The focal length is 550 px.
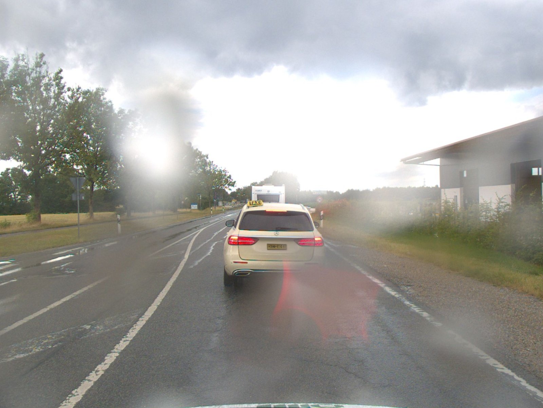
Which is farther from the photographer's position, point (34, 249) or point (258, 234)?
point (34, 249)

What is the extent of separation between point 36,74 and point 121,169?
12.9 m

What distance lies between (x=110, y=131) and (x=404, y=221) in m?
32.4

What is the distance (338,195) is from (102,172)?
23.7 meters

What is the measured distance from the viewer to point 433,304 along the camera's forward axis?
8523mm

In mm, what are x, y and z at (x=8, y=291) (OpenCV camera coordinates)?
(-4729, 1489, 9849)

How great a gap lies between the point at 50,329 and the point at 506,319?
19.7ft

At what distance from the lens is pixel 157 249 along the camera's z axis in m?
18.1

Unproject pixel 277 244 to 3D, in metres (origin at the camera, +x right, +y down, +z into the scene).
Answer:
(0.10, 0.64, 9.05)

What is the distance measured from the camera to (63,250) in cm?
1981

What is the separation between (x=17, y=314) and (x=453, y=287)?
7.55 m

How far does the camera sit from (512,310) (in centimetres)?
838

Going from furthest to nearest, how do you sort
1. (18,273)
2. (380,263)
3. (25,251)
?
(25,251), (380,263), (18,273)

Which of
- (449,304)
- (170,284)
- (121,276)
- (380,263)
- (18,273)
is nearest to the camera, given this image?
(449,304)

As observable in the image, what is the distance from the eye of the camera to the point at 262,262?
895 centimetres

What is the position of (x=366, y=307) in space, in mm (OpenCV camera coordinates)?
(1387, 1439, 8005)

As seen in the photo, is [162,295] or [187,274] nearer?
[162,295]

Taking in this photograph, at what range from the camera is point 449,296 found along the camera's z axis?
913cm

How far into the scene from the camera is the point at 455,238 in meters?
22.5

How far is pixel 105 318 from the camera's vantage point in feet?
23.6

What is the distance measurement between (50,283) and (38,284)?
40 centimetres

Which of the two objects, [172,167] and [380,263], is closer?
[380,263]

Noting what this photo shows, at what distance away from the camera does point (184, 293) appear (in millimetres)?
9037
